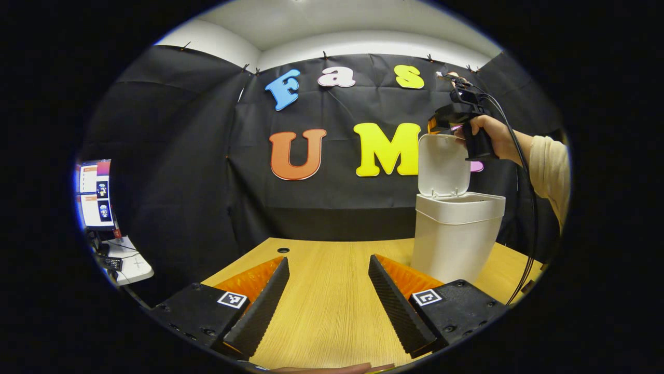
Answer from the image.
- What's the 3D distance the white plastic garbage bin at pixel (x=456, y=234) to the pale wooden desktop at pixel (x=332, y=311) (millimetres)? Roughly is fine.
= 310
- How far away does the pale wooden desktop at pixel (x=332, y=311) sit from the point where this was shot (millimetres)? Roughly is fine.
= 275
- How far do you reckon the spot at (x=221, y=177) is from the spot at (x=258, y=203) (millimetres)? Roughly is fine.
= 244
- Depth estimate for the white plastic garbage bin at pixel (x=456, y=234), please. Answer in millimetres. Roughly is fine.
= 225
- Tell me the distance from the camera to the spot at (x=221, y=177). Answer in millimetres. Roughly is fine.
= 682
